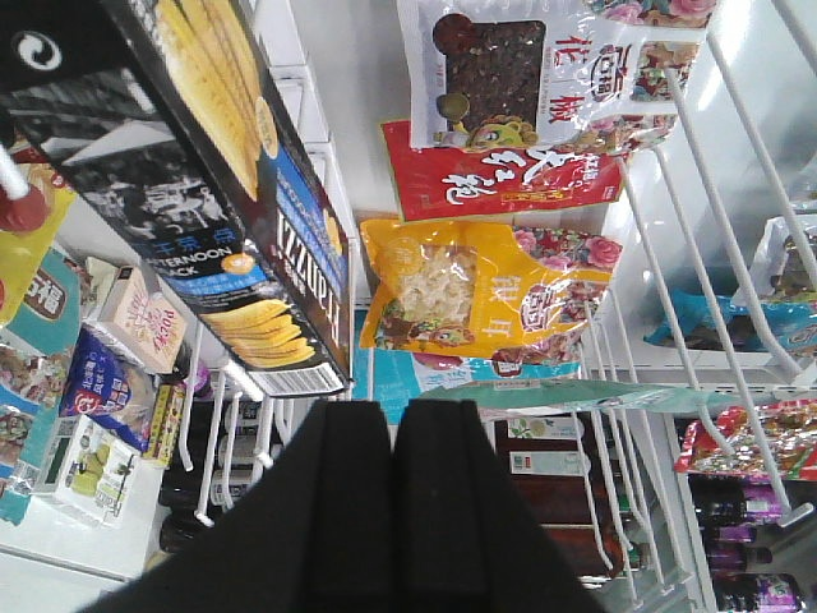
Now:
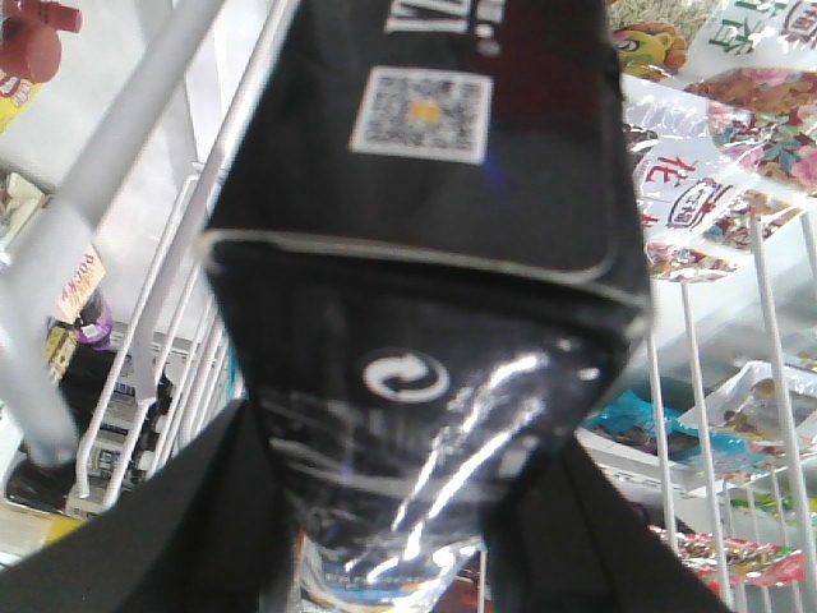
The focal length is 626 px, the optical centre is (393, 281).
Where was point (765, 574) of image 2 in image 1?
out of view
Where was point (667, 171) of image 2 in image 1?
[568, 52]
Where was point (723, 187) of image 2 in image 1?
[622, 49]
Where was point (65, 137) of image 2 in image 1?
hidden
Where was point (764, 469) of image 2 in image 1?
out of view
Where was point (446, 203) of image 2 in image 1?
out of view
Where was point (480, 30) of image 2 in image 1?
out of view
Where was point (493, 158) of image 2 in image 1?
out of view
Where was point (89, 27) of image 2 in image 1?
hidden
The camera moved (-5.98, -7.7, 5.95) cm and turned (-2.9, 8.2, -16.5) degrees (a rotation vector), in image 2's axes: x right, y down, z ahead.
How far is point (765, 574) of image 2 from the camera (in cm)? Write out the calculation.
Match in image 1: out of view, so can't triangulate
Estimated depth: about 71.9 cm
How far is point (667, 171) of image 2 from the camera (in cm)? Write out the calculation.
Match in image 1: (568, 52)
Lens distortion: small
Corrected for the turn = (568, 52) rotated by (2.9, -8.2, 16.5) degrees = (538, 71)
Disparity in x = 538 - 667 = -129 px
Pixels from centre = 538 - 393 = 145 px
Depth = (focal length * move right - pixels from centre * move ahead) / disparity = (626 * (-5.98) - 145 * 5.95) / (-129) = (-3743.48 - 862.75) / (-129) = -4606.23 / (-129) = 35.7 cm
